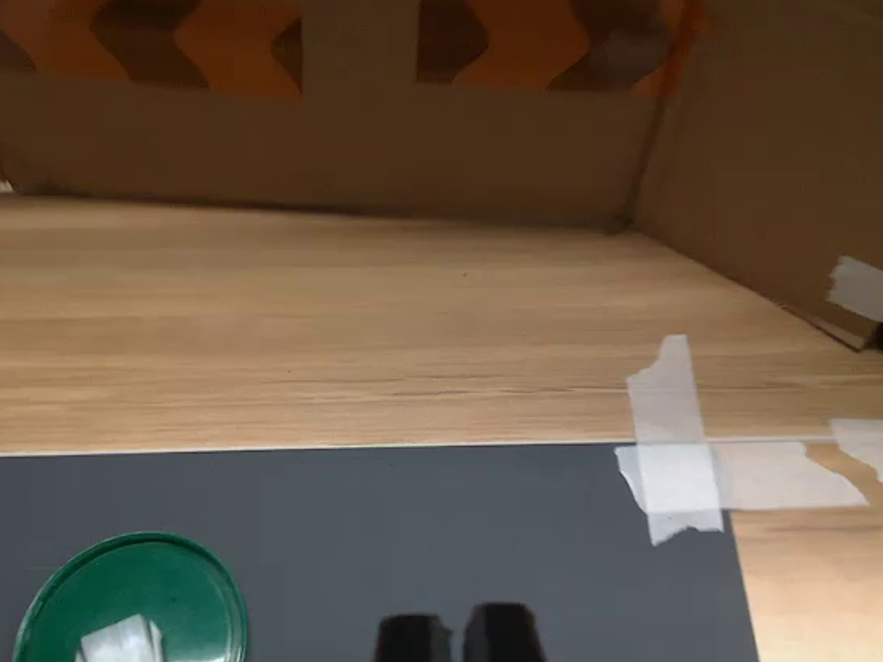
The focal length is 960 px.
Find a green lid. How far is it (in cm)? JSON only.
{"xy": [163, 576], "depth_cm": 39.3}
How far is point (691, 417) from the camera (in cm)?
43.4
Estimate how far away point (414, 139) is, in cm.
45.2
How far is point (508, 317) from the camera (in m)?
0.464
